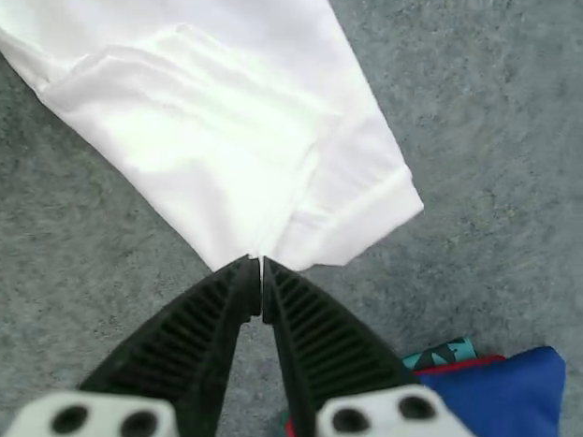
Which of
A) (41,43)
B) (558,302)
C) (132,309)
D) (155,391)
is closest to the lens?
(155,391)

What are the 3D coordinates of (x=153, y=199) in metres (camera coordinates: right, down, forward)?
(-0.068, -0.009, 0.209)

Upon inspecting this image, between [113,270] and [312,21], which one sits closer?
[312,21]

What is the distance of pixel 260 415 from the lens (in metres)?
0.278

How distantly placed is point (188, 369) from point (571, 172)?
26.5cm

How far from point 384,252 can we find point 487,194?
0.070m

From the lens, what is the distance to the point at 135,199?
22.2 centimetres

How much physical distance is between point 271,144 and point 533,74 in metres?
0.153

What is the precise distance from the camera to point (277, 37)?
0.204m

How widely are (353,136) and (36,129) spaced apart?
0.507 ft

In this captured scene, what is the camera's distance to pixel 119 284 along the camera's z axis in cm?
23.5

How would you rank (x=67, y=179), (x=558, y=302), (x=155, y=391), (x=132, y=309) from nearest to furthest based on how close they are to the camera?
(x=155, y=391), (x=67, y=179), (x=132, y=309), (x=558, y=302)

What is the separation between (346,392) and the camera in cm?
8.3

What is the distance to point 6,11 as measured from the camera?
0.607ft

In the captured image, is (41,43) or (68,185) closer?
(41,43)

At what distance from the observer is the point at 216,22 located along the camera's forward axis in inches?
7.90

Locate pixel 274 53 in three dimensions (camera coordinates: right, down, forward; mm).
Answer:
(-8, -80, 205)

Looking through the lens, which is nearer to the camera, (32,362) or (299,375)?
(299,375)

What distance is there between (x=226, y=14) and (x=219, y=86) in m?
0.034

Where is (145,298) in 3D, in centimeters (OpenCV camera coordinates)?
(-8.3, 4.6, 24.0)

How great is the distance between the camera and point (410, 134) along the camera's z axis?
23.6 centimetres

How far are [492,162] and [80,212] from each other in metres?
0.230

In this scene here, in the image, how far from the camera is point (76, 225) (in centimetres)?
22.1
